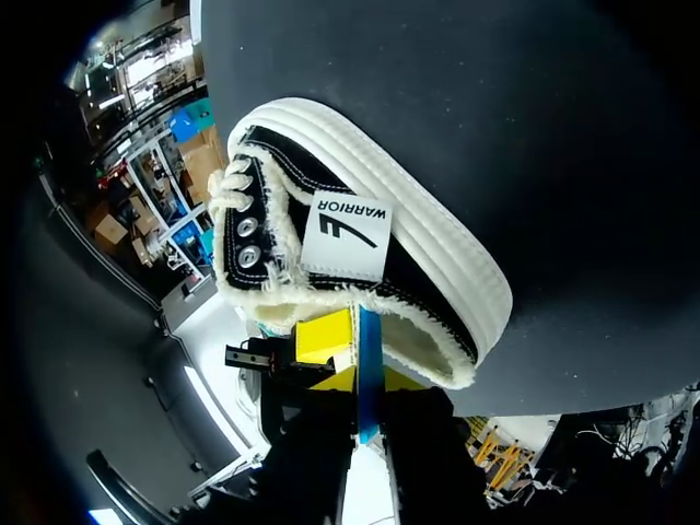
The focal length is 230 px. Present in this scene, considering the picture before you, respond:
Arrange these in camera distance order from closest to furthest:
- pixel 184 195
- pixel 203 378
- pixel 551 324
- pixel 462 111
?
pixel 462 111
pixel 551 324
pixel 184 195
pixel 203 378

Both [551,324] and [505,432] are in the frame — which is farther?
[505,432]

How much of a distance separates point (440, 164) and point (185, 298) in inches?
152.39

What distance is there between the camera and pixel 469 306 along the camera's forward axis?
3.74 inches

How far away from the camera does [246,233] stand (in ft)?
0.328

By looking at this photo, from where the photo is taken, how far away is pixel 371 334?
10.0 cm

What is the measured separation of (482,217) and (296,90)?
155mm

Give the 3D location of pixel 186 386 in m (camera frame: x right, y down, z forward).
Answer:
(-2.468, 1.498, 2.209)

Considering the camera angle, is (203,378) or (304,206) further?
(203,378)

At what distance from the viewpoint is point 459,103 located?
0.216 feet

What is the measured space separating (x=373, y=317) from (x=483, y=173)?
8.1 centimetres

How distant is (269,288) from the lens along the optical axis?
0.283 feet

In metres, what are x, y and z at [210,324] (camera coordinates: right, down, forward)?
(-2.418, 0.718, 2.980)

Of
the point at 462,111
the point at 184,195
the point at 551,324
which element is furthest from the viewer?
the point at 184,195

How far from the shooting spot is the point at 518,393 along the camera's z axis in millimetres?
144

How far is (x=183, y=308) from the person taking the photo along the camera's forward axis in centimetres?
269.3

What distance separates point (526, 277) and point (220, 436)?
11.300 ft

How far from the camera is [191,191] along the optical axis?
194.5 centimetres

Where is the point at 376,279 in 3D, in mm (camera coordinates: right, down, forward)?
(5, 0, 93)

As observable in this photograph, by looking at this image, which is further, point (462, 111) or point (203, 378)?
point (203, 378)

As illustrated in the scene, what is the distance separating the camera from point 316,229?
93 mm

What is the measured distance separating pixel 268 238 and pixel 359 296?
49mm

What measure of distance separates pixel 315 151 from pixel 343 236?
5.6 cm
